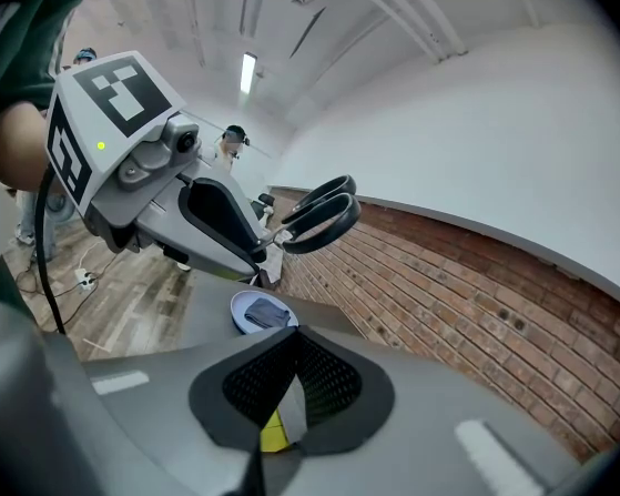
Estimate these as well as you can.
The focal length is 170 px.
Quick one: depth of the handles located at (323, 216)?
10.5 cm
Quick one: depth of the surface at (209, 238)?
11.4 cm
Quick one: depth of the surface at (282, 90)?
241.4 cm
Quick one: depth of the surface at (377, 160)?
100.9 cm
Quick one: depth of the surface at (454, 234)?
62.2 cm
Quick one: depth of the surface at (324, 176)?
155.6 cm
